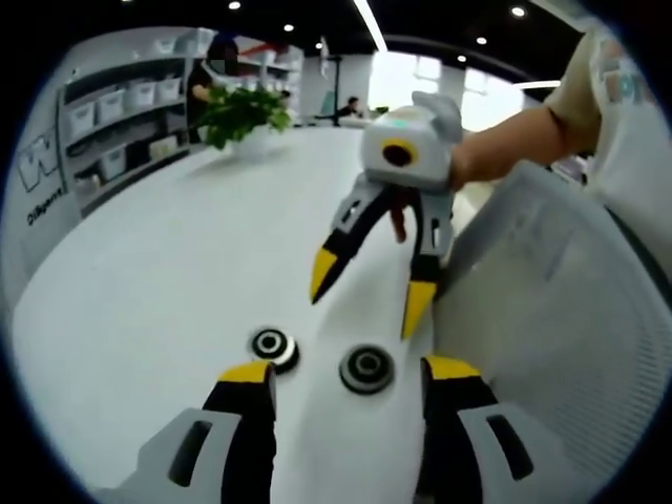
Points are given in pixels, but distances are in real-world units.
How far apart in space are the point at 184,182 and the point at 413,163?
0.71 m

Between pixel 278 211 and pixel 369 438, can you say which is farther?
pixel 278 211

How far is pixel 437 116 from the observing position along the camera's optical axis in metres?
0.13

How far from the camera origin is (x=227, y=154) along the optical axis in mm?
809

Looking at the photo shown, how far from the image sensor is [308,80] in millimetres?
3493

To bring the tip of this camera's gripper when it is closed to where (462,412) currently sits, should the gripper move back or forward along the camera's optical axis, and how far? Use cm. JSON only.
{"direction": "back", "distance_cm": 6.0}

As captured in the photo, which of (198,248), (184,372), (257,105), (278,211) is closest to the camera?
(184,372)

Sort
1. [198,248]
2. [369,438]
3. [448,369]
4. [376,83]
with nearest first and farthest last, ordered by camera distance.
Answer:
[448,369] < [369,438] < [198,248] < [376,83]

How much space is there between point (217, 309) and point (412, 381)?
0.20 metres

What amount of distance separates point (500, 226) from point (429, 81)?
498.6 cm

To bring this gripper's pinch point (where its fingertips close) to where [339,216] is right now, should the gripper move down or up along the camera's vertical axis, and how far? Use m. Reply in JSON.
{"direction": "up", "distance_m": 0.097}

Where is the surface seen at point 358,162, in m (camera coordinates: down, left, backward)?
(-0.311, -0.046, -0.675)

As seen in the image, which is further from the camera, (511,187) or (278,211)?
(278,211)

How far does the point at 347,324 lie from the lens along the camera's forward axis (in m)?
0.21

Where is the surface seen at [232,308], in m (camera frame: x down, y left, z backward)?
(0.053, 0.119, -0.213)

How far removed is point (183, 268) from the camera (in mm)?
254

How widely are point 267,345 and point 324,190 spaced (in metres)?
0.37

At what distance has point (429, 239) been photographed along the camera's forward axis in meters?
0.17

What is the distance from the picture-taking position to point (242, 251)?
290 millimetres

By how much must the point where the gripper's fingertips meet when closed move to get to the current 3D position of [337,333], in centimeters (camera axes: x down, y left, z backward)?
(1.1, 1.0, -8.6)

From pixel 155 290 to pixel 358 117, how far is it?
14.042 feet

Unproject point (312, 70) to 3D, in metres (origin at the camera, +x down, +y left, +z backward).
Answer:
(-3.849, 0.653, -3.362)

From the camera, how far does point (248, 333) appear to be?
19.2cm

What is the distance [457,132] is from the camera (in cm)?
13.8

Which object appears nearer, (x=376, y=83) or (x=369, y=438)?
(x=369, y=438)

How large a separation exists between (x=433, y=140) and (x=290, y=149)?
0.83 m

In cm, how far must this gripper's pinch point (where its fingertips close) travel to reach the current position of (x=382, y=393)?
7.1
